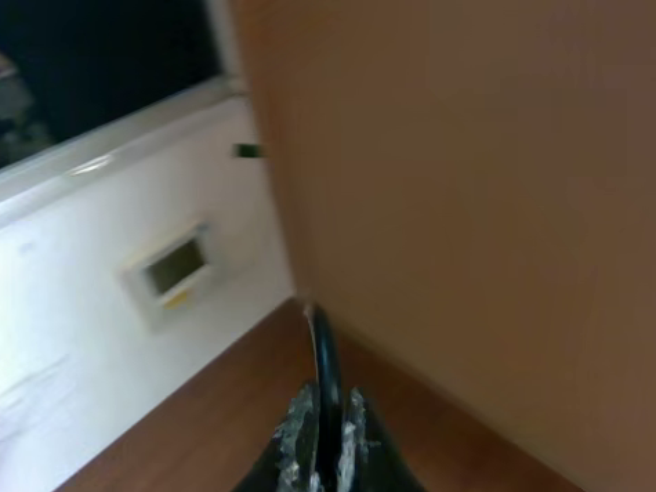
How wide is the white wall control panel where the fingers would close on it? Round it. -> Somewhere near 12 cm.
